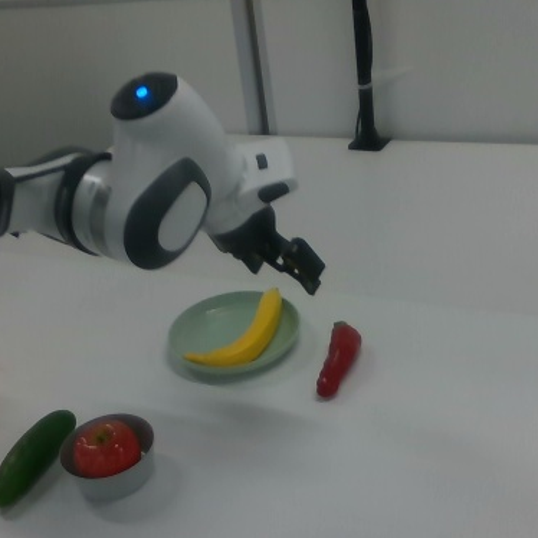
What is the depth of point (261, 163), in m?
0.913
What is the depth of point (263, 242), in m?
0.974
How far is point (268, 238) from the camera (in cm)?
97.5
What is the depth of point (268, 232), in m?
0.971
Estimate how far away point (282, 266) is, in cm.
101.2
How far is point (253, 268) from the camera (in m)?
1.107
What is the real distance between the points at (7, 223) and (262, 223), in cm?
27.8
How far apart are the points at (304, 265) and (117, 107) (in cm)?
28.5
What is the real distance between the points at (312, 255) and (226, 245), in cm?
10.0
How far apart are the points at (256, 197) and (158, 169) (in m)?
0.134
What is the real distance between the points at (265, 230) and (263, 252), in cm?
4.5
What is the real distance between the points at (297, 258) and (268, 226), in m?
0.048
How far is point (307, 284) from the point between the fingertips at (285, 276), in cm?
5.5
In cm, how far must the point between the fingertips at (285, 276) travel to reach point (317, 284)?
5.6
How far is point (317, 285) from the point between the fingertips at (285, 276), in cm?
5.6
